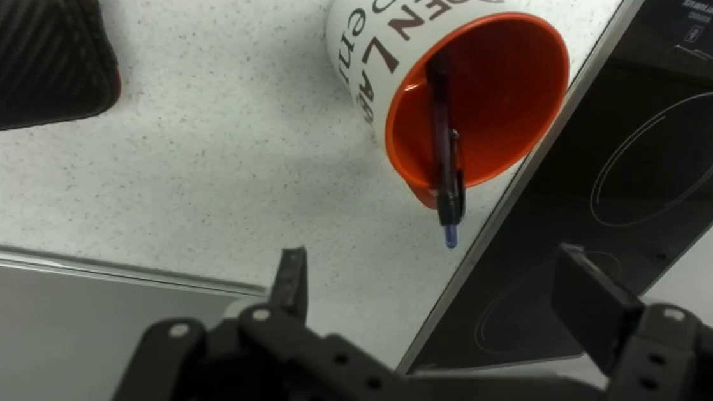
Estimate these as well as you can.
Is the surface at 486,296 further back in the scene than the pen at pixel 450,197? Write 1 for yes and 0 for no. 1
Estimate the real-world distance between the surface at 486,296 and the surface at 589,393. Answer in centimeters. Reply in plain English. Around 41.2cm, point to point.
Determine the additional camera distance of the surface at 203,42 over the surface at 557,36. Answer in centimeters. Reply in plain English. By about 5.9cm.
